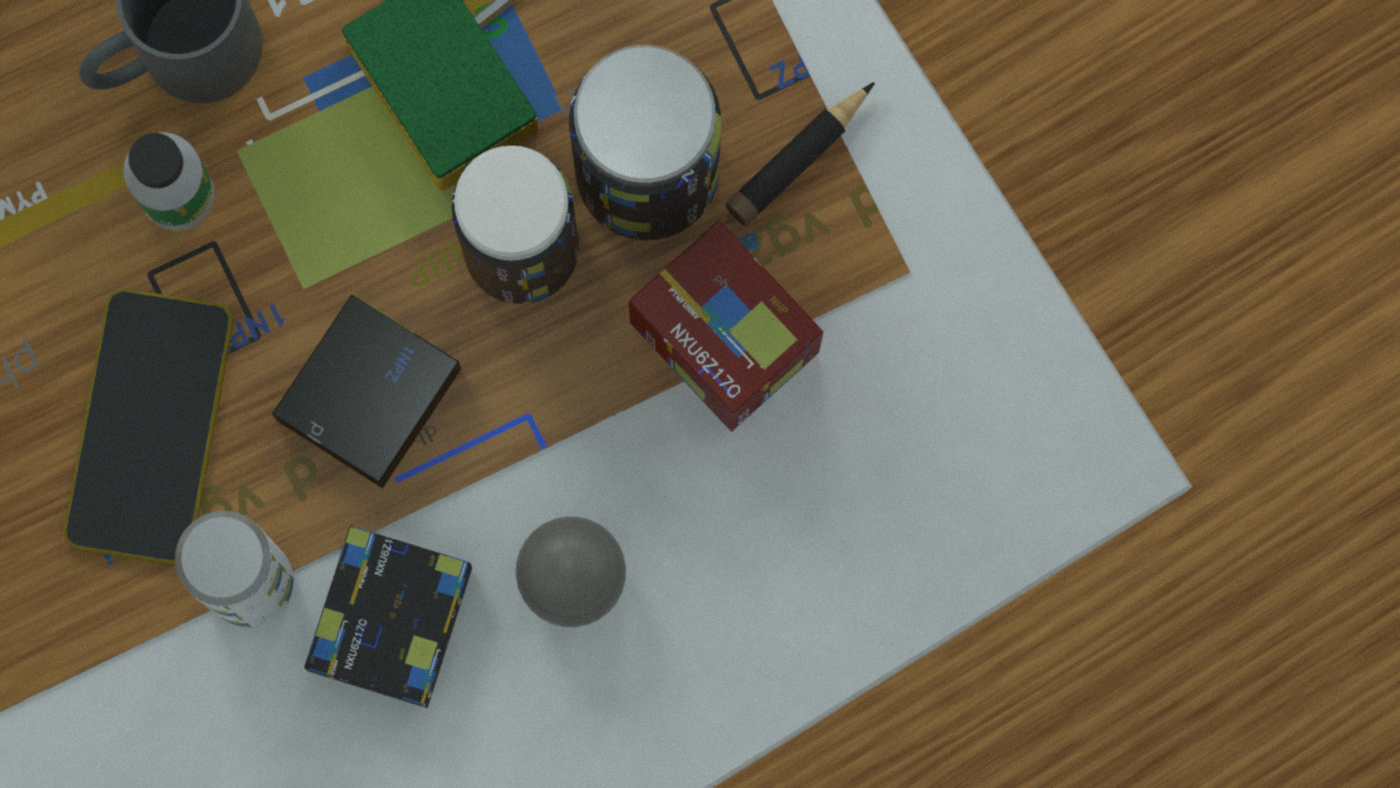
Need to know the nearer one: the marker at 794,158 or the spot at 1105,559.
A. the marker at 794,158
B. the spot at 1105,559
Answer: A
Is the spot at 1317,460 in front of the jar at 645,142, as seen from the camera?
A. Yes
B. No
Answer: B
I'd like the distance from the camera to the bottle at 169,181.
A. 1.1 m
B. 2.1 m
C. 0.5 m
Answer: B
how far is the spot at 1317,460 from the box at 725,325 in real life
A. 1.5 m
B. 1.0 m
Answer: B
